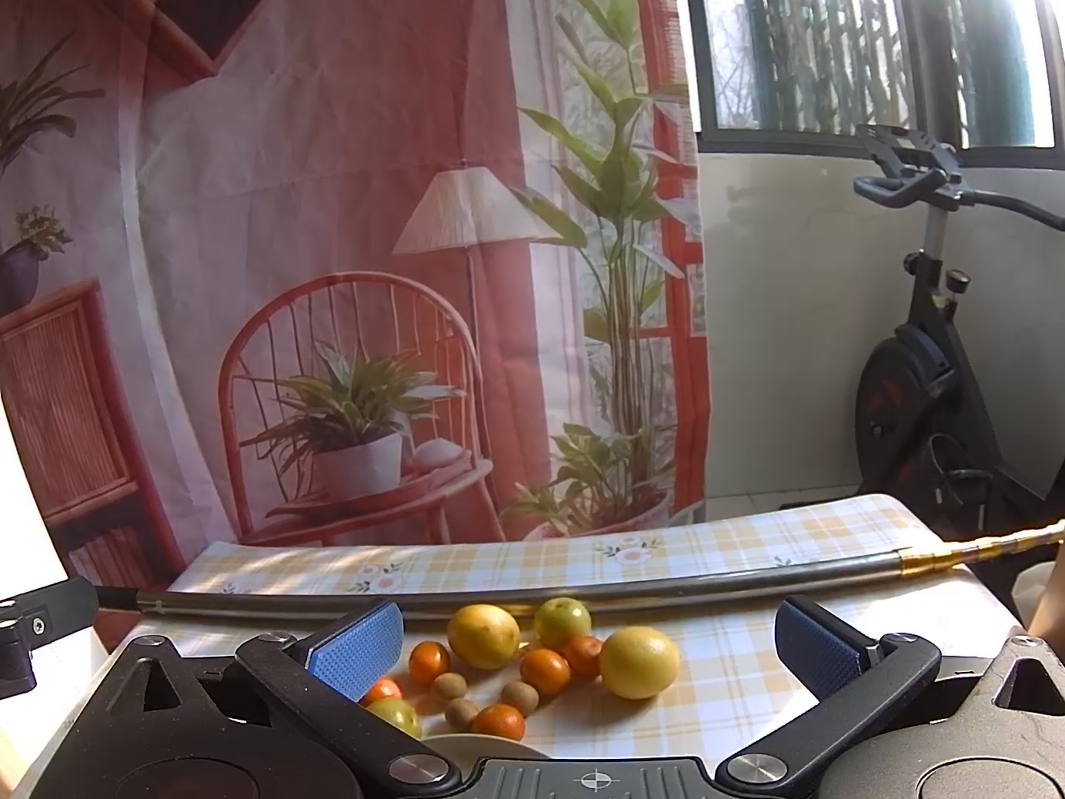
### Would the large yellow citrus fruit at (485,634) be too wide to fit between fingers spread 12 centimeters apart?
A) No
B) Yes
A)

### Measured from the camera's view, what's the offset of the long metal rod at (874,568) from the large yellow citrus fruit at (485,634) in left/right, up/down and forward/back?
A) right by 35 centimeters, down by 4 centimeters, forward by 6 centimeters
B) left by 35 centimeters, down by 4 centimeters, forward by 6 centimeters
C) right by 35 centimeters, up by 4 centimeters, forward by 6 centimeters
D) left by 35 centimeters, up by 4 centimeters, forward by 6 centimeters
C)

